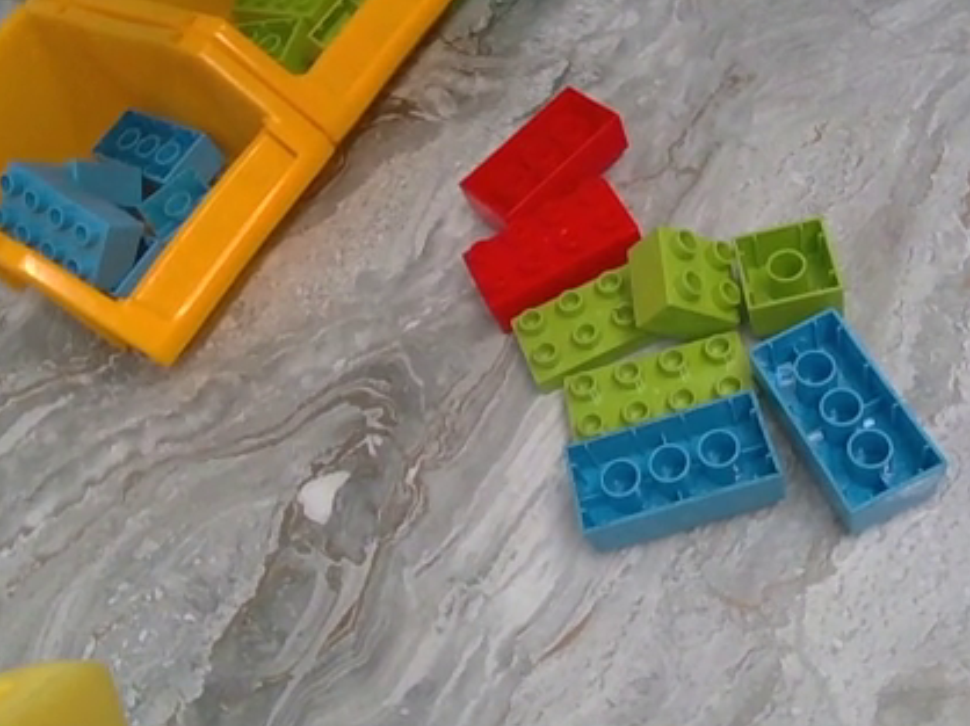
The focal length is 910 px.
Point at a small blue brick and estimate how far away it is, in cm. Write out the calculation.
Location: (77, 230)
Edge pixels: (1, 181), (133, 259)
Apparent size = √((133 - 1)² + (259 - 181)²) = 153 px
Actual size ≈ 6.8 cm
Distance = focal length · actual size / apparent size = 910 · 6.8 / 153 = 40.4 cm
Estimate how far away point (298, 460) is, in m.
0.354
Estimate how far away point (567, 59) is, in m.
0.423
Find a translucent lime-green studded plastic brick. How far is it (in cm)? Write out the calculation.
Location: (655, 383)
Edge pixels: (569, 410), (747, 358)
Apparent size = √((747 - 569)² + (410 - 358)²) = 185 px
Actual size ≈ 6.3 cm
Distance = focal length · actual size / apparent size = 910 · 6.3 / 185 = 31.0 cm
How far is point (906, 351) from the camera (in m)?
0.305
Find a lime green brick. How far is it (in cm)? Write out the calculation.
Location: (790, 267)
Edge pixels: (744, 287), (837, 267)
Apparent size = √((837 - 744)² + (287 - 267)²) = 95 px
Actual size ≈ 3.2 cm
Distance = focal length · actual size / apparent size = 910 · 3.2 / 95 = 30.7 cm
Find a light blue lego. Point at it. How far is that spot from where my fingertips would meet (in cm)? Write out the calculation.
Where the fingertips would meet: at (569, 714), depth ≈ 9.3 cm
Light blue lego: at (852, 427), depth ≈ 27.6 cm
Forward = object depth - fingertip depth = 27.6 - 9.3 = 18.3 cm
Right of the fingertips ≈ 8.8 cm
Down from the fingertips ≈ -1.8 cm
Distance = √(forward² + right² + down²) = √(18.3² + 8.8² + (-1.8)²) = 20.4 cm
